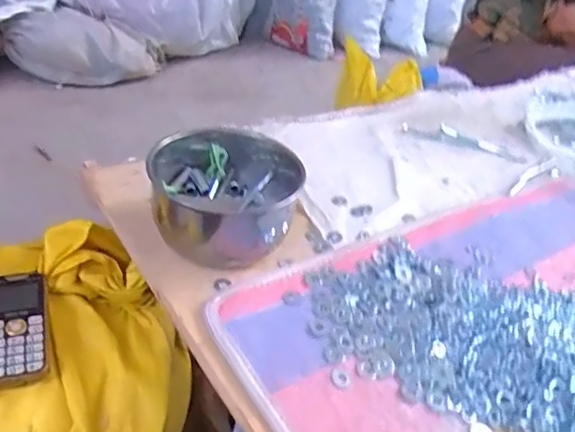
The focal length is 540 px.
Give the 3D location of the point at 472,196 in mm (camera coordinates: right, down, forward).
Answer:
(262, -28, 779)

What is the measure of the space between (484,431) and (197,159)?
1.358 feet

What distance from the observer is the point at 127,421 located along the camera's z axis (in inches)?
19.77

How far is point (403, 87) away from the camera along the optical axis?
4.187ft

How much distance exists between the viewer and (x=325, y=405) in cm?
44.9

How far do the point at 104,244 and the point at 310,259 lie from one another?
23.3cm

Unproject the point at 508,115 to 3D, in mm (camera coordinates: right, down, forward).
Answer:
(403, -184, 1009)

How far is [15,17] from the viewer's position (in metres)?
1.51

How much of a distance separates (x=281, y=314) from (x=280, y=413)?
4.29 inches

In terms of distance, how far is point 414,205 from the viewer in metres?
0.72

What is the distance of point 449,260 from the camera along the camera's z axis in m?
0.64

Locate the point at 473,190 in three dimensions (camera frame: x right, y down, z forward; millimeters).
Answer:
(269, -37, 793)

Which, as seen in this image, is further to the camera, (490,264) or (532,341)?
(490,264)

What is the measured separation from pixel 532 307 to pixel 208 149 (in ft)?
1.29

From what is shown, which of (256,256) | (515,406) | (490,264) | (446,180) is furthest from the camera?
(446,180)

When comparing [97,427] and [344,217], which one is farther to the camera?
[344,217]

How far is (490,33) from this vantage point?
180.0 centimetres

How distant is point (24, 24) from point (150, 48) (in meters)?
0.62

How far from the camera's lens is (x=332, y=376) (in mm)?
471

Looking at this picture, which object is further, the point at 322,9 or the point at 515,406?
the point at 322,9

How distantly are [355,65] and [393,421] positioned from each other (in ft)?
3.50

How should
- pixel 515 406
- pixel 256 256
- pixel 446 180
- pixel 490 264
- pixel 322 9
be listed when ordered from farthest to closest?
1. pixel 322 9
2. pixel 446 180
3. pixel 490 264
4. pixel 256 256
5. pixel 515 406

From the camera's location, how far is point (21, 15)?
1495 mm
